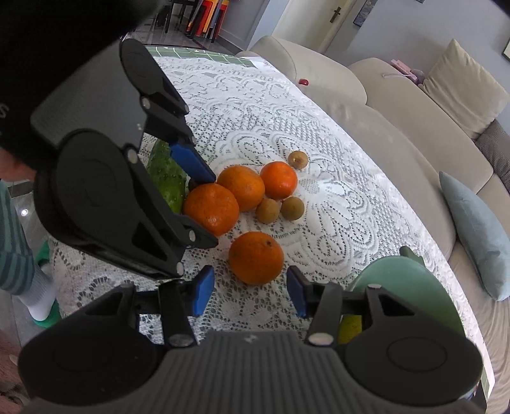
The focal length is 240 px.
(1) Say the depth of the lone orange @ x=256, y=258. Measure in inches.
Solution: 7.1 in
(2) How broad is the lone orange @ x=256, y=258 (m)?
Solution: 0.043 m
